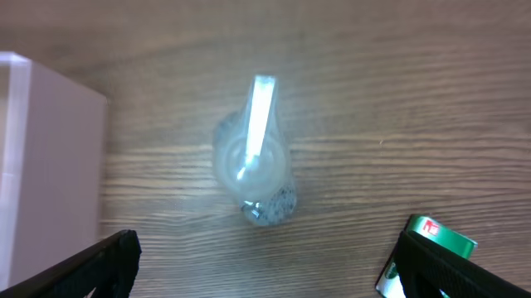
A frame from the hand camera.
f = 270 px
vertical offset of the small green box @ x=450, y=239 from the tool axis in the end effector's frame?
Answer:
0.109 m down.
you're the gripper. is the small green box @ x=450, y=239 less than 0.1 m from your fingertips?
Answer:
No.
